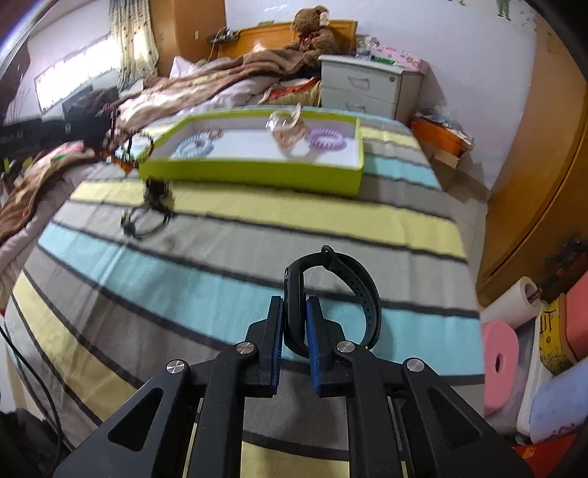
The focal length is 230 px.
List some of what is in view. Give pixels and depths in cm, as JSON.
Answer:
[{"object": "striped cloth", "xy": [221, 265], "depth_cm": 16.7}, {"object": "black wristband", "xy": [333, 294], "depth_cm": 15.1}]

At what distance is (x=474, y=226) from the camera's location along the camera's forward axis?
0.869 metres

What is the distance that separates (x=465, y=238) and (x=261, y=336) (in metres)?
1.104

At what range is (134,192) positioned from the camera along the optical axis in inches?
9.31

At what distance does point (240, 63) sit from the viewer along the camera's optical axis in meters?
1.001

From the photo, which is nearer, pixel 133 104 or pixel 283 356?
pixel 283 356

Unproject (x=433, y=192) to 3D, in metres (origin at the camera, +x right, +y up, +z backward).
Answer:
(0.163, 0.063, -0.220)

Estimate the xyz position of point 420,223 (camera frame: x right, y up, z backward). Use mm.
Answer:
(122, 23, -190)

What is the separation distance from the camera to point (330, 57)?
2.453ft

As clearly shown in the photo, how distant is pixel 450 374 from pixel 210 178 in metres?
0.281

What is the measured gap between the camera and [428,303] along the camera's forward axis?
141 mm

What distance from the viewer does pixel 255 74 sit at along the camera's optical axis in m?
0.770

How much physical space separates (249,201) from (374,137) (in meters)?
0.228

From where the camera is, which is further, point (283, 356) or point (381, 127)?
point (381, 127)

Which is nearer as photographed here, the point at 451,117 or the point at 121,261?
the point at 121,261

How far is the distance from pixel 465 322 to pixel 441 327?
2.5 cm

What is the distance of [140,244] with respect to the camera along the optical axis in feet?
0.597

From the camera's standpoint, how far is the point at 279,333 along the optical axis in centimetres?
8.7
